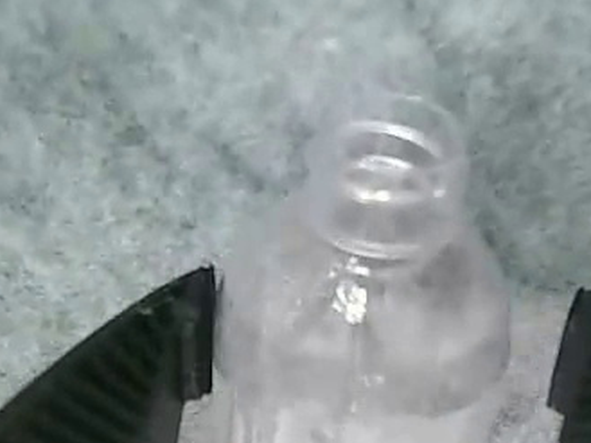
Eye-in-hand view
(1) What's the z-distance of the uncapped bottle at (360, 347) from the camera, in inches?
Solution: 4.8 in
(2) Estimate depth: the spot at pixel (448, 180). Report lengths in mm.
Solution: 130 mm
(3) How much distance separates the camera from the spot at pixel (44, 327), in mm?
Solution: 157 mm
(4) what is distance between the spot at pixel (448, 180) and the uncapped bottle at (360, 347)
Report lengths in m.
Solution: 0.031 m
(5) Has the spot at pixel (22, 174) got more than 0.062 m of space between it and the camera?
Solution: yes
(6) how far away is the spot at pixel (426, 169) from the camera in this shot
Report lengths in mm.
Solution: 128 mm
